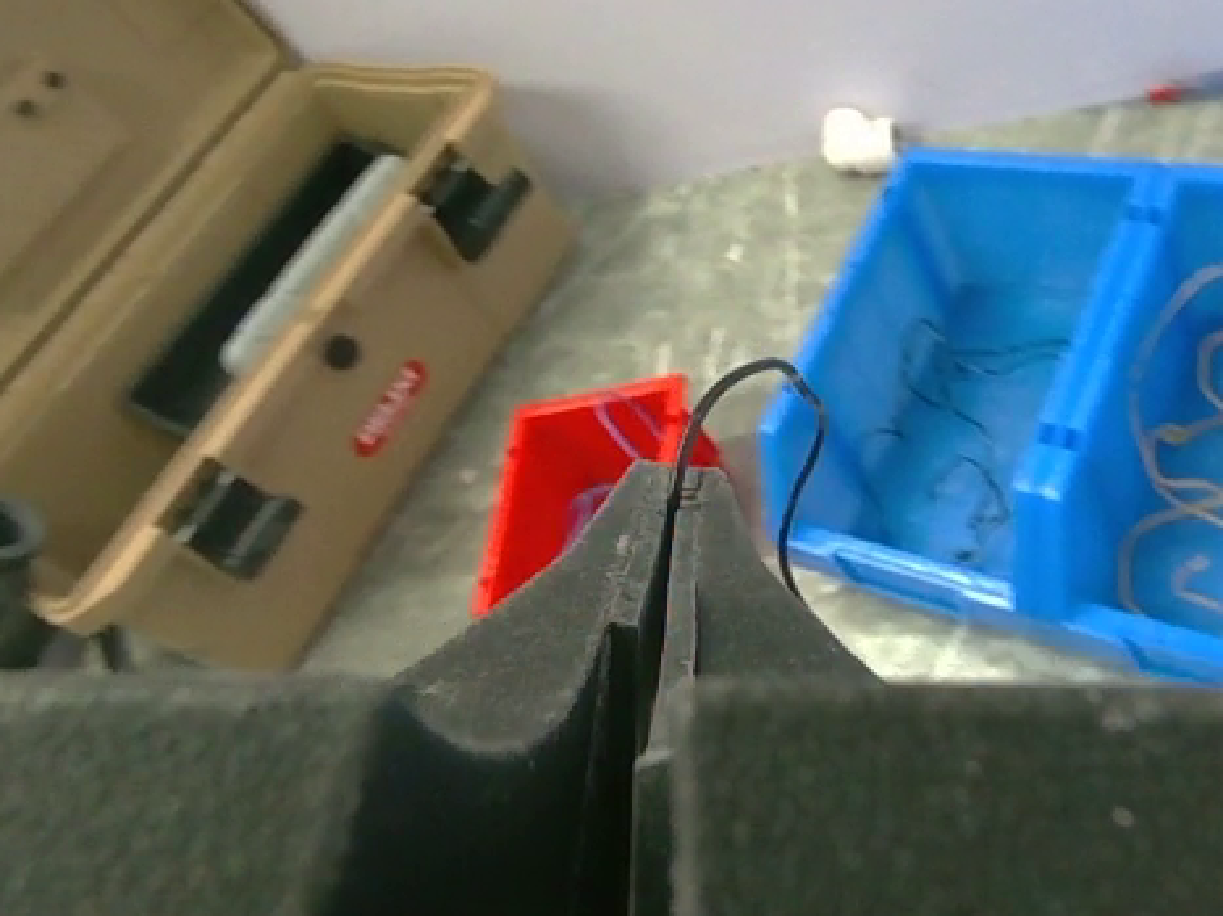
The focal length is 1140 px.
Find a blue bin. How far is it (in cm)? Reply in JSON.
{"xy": [1035, 258], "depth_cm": 67.2}
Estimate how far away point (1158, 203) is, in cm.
57.3
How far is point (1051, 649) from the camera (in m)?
0.575
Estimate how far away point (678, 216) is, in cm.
89.7
